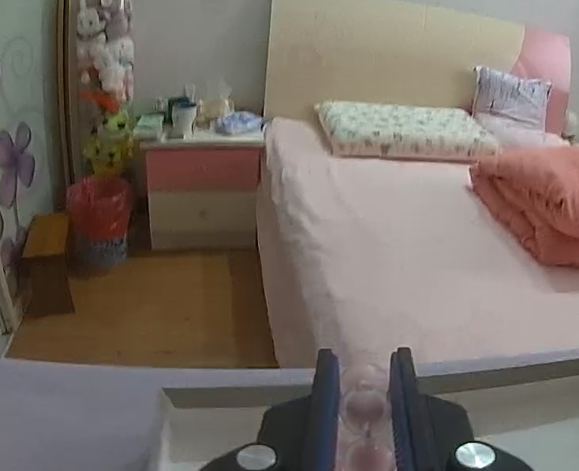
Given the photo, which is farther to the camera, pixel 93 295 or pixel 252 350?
pixel 93 295

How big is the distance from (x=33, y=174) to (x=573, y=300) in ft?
5.852

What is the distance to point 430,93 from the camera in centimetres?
202.9

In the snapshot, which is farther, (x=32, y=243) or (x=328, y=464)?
(x=32, y=243)

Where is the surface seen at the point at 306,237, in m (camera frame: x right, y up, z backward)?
(0.041, -0.004, -1.169)

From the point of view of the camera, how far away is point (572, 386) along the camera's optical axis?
0.277 metres

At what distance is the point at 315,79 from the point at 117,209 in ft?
3.132

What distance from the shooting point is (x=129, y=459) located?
0.783ft

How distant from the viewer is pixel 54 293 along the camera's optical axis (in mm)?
1487

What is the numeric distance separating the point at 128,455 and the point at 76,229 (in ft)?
5.275

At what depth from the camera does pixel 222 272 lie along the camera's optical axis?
179.1 cm

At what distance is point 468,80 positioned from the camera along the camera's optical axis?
2017 millimetres

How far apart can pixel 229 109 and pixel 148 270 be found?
71.8 cm

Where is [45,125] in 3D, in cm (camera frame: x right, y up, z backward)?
(-98.9, 43.2, -173.2)

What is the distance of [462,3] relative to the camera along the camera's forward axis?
6.339 ft

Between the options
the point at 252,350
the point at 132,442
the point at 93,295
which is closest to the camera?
the point at 132,442

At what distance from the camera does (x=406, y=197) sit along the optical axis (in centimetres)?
139.5
